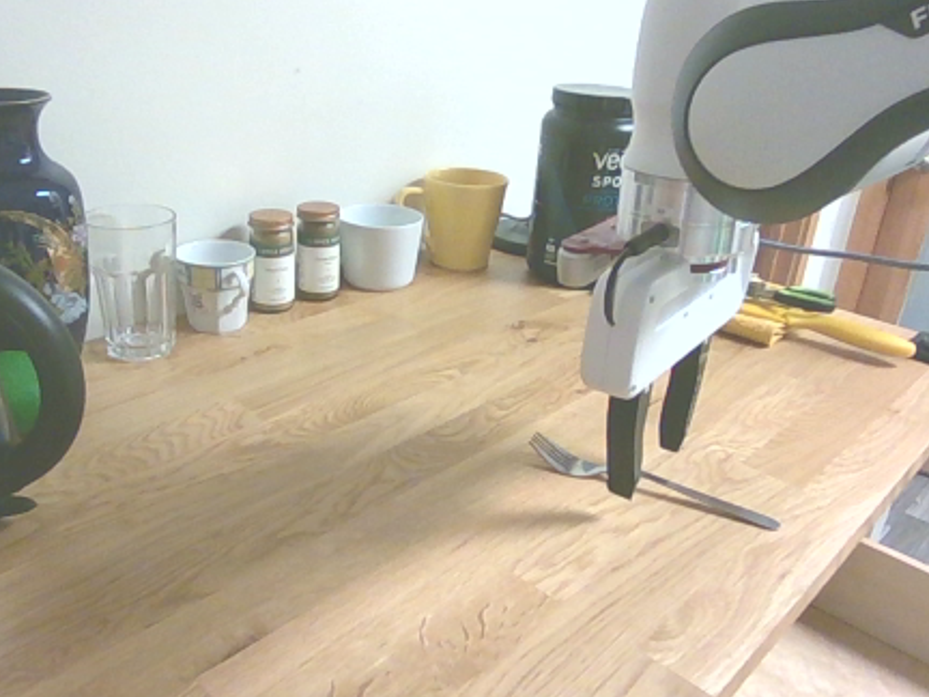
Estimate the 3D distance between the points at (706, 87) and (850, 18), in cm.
6.2
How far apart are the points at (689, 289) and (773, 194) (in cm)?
16.7
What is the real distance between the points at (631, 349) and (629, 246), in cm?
6.1
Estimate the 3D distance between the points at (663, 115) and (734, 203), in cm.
11.5
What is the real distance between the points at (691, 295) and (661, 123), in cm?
11.8
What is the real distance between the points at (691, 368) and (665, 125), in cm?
19.5
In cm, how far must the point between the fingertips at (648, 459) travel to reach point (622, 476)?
3.9
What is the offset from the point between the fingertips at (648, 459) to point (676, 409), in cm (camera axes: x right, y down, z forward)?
2.3, -3.6, 0.8
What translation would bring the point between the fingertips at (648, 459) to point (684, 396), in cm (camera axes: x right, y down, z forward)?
2.7, -4.7, 0.0
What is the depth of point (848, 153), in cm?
35.9
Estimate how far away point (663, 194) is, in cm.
50.8
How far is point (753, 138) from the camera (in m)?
0.373
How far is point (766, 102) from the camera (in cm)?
36.6
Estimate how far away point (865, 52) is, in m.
0.344
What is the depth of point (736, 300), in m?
0.620
